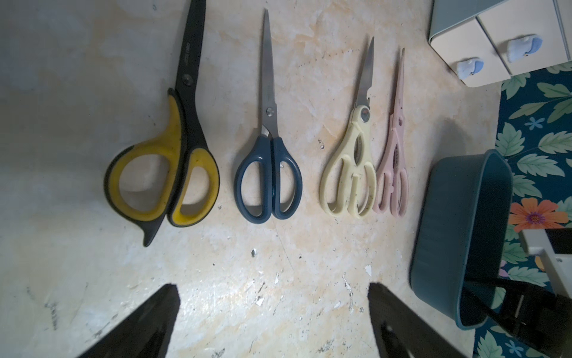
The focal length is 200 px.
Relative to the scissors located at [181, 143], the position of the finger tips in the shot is lower.
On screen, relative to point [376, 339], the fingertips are higher.
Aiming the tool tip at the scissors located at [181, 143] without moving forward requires 6.5 cm to the left and 4.7 cm up.
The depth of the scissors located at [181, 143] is 13.7 cm.
